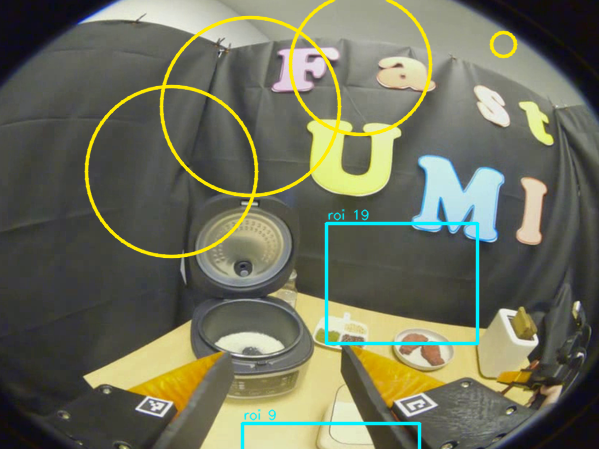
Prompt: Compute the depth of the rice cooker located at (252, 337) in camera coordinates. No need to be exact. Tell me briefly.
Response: I'd say 491 mm.

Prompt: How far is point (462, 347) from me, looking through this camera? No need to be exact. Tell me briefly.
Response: It's about 535 mm away.

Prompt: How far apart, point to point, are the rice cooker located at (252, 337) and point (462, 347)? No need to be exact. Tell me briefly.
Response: Roughly 703 mm.

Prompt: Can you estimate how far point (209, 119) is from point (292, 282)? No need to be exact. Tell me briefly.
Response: They're about 900 mm apart.

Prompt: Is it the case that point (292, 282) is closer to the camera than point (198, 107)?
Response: yes

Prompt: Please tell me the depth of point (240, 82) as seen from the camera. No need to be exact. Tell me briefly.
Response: About 884 mm.

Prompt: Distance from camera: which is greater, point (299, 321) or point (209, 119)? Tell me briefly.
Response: Point (209, 119), it's more distant.

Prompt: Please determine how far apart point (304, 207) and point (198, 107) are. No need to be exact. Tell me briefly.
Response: Roughly 769 mm in a straight line.

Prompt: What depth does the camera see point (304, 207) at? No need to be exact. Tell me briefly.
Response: I'd say 885 mm.

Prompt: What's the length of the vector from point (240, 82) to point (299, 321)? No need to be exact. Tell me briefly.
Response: Estimated: 1136 mm.

